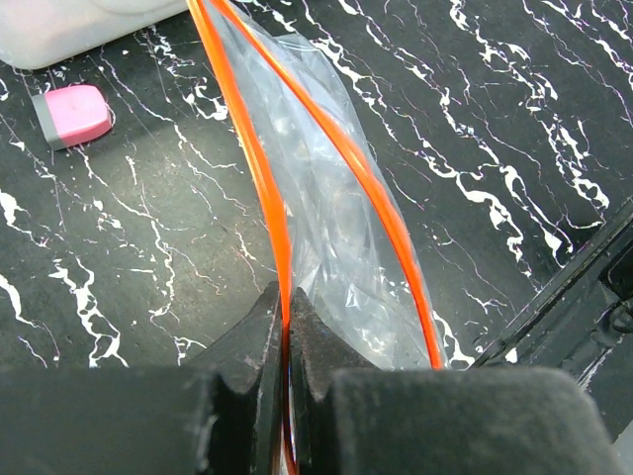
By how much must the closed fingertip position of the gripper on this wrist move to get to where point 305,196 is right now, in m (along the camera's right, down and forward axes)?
(0.000, -0.056, 0.224)

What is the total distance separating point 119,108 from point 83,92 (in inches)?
1.24

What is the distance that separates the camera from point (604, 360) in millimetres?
406

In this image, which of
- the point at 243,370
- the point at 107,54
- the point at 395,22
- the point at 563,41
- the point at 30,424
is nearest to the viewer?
the point at 30,424

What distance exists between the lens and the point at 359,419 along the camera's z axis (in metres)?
0.033

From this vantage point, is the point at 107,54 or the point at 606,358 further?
the point at 606,358

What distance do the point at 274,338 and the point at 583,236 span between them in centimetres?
43.1

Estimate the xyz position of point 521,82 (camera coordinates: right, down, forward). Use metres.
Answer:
(0.219, -0.166, 0.469)

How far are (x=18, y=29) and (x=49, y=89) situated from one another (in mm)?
62

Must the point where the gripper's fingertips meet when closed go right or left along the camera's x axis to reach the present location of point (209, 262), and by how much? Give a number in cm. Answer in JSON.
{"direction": "left", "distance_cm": 7.8}

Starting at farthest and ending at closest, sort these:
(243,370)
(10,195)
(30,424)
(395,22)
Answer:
1. (395,22)
2. (10,195)
3. (243,370)
4. (30,424)

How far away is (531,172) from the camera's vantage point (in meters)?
0.442

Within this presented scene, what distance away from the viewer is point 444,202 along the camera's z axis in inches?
16.22

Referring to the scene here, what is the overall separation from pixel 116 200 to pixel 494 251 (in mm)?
342

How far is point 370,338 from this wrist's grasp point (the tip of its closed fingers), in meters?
0.225

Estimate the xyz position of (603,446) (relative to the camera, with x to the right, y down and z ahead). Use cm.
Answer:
(2.0, 1.5, 3.1)

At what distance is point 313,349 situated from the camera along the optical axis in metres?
0.088

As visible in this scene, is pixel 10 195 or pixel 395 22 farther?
pixel 395 22

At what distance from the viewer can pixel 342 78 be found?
0.421 meters

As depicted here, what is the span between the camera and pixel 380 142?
412 millimetres

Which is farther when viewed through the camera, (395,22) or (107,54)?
(395,22)

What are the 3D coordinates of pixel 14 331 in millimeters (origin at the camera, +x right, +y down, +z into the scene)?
(-227, 70, 305)

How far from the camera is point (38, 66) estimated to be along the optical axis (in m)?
0.345

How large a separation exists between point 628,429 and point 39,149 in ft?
1.869

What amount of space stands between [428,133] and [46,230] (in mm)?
353

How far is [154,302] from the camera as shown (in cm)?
33.3

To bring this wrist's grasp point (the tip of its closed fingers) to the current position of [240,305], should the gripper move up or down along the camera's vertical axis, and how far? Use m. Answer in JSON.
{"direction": "down", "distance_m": 0.035}
